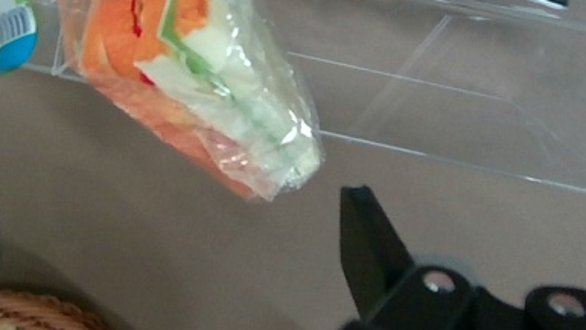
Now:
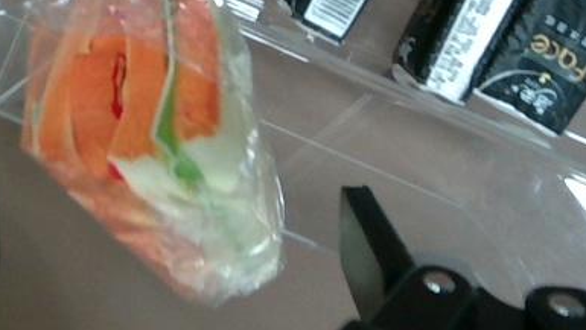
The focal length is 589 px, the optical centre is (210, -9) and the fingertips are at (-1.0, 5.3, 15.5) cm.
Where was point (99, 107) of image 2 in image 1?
[123, 31]
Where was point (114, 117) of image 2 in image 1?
[136, 36]
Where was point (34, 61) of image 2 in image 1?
[73, 14]
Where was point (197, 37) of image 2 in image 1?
out of view
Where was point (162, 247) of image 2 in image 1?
[207, 146]
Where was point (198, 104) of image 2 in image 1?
[191, 7]
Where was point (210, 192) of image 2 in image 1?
[224, 82]
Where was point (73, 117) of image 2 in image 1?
[105, 43]
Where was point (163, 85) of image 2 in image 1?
[166, 2]
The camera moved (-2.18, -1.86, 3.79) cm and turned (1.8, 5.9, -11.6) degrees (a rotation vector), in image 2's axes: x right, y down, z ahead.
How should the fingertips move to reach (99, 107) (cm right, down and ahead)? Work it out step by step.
Match in image 1: (123, 31)
Lens distortion: small
With the camera's turn undone = (123, 31) rotated by (-1.8, -5.9, 11.6) degrees = (52, 26)
Disparity in y = 26 − 107 = -81 px
Pixels from centre = 26 − (-9) = 35 px
Depth = (focal length × move down − pixels from centre × move ahead) / disparity = (589 × (-1.86) − 35 × 3.79) / (-81) = (-1095.54 − 132.65) / (-81) = -1228.19 / (-81) = 15.2 cm
Right of the camera = (x − centre x) × depth / focal length = (99 − 210) × 15.2 / 589 = -2.9 cm
Down from the camera = (y − centre y) × depth / focal length = (107 − (-9)) × 15.2 / 589 = 3.0 cm
Offset = (right, down, depth) − fingertips = (-2.9, 3.0, 15.2) − (-1.0, 5.3, 15.5) = (-1.9, -2.3, -0.3) cm
Between the fingers? no
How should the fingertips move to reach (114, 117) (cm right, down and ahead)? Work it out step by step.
Match in image 1: (136, 36)
Lens distortion: small
With the camera's turn undone = (136, 36) rotated by (-1.8, -5.9, 11.6) degrees = (64, 33)
Disparity in y = 33 − 117 = -84 px
Pixels from centre = 33 − (-9) = 42 px
Depth = (focal length × move down − pixels from centre × move ahead) / disparity = (589 × (-1.86) − 42 × 3.79) / (-84) = (-1095.54 − 159.18) / (-84) = -1254.72 / (-84) = 14.9 cm
Right of the camera = (x − centre x) × depth / focal length = (114 − 210) × 14.9 / 589 = -2.4 cm
Down from the camera = (y − centre y) × depth / focal length = (117 − (-9)) × 14.9 / 589 = 3.2 cm
Offset = (right, down, depth) − fingertips = (-2.4, 3.2, 14.9) − (-1.0, 5.3, 15.5) = (-1.4, -2.1, -0.6) cm
Between the fingers? no
